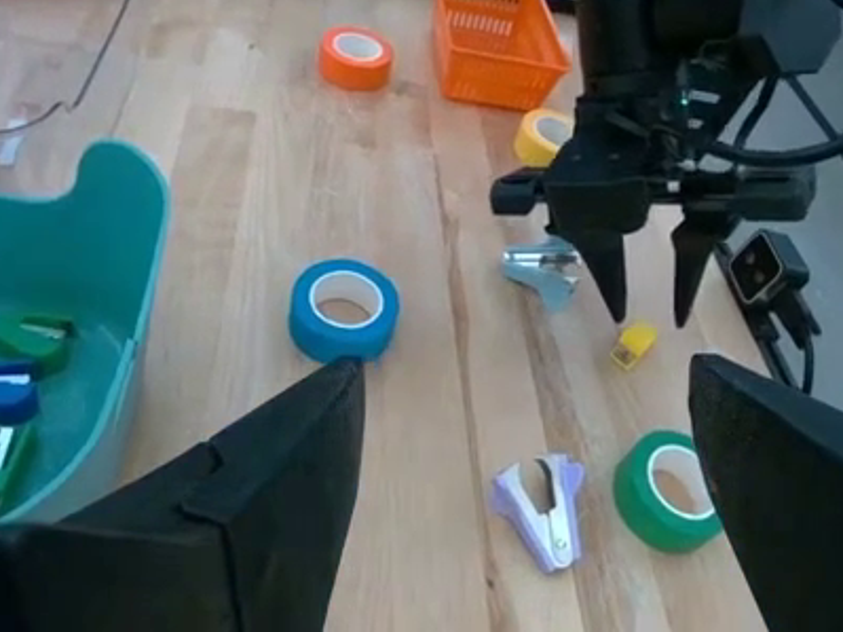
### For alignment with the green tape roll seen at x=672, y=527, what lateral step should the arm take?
98 mm to the right

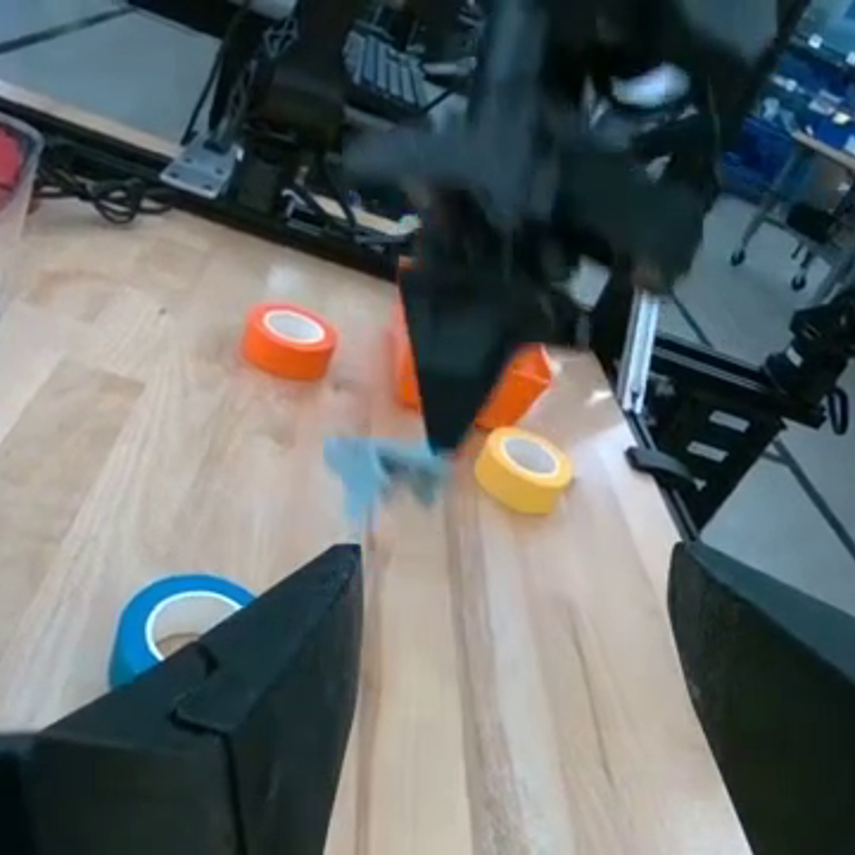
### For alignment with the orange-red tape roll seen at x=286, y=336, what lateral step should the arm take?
115 mm to the left

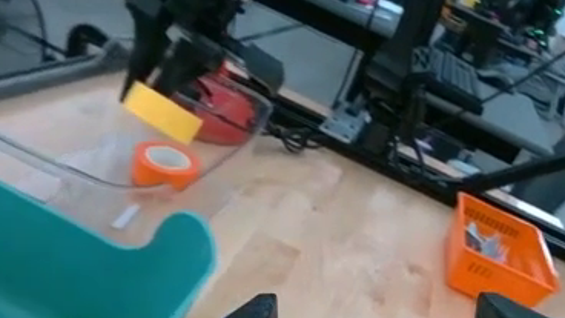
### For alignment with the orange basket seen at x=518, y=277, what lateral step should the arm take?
181 mm to the right

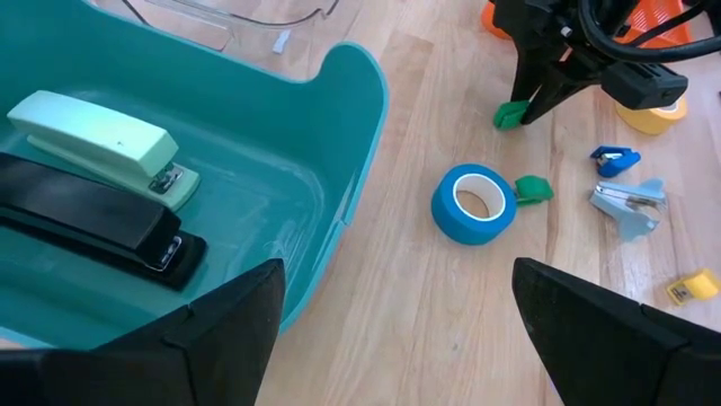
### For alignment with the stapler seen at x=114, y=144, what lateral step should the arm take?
159 mm to the left

